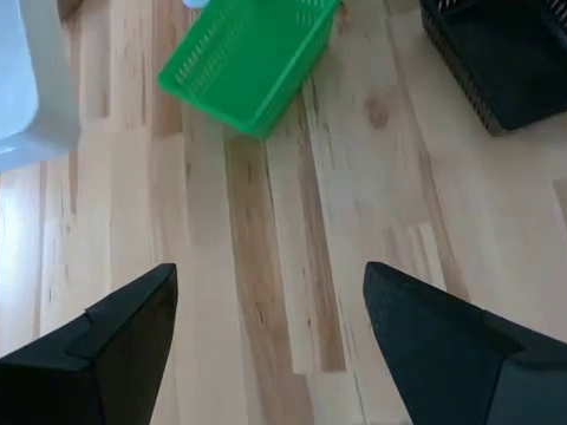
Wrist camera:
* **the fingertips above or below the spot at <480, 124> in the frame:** Below.
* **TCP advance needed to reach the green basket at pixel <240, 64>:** 344 millimetres.
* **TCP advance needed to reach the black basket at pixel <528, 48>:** 265 millimetres.
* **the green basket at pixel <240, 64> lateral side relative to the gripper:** Left.
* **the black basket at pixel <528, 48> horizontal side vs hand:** Right.
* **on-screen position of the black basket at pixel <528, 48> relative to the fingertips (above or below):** Above.
